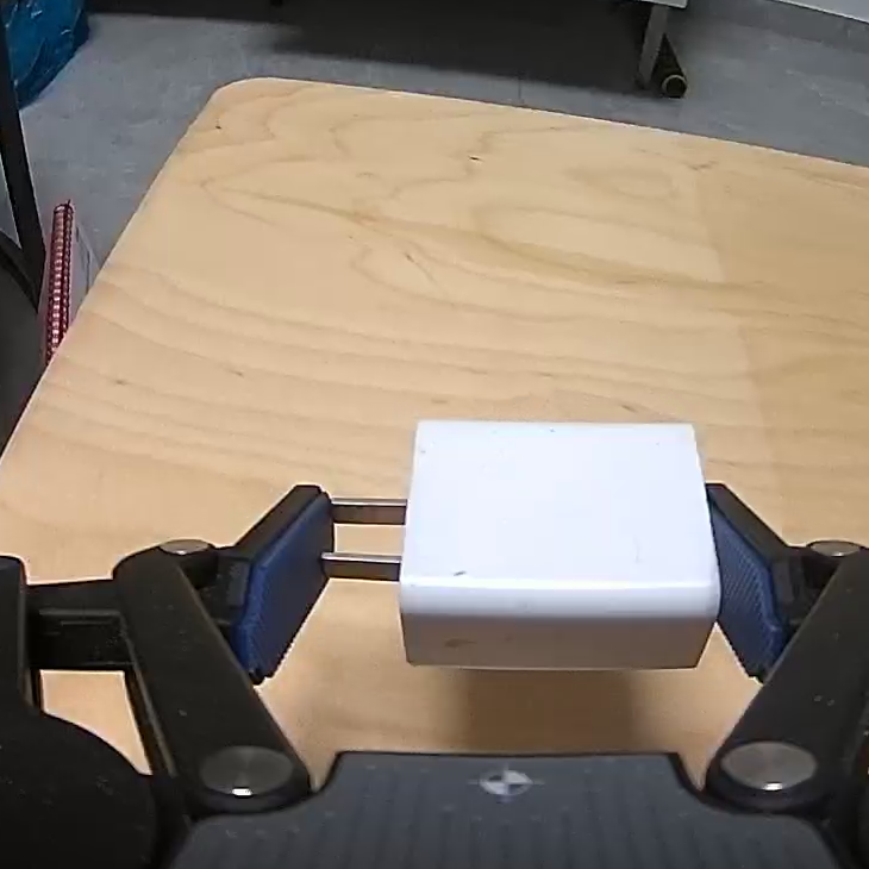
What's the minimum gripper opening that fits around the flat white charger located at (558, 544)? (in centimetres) Approx. 4.8cm.
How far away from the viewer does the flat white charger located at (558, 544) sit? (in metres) Approx. 0.135m.
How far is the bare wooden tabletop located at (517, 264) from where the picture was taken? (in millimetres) Approx. 339mm.
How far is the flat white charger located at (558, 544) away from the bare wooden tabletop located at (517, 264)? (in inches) Approx. 8.3in.
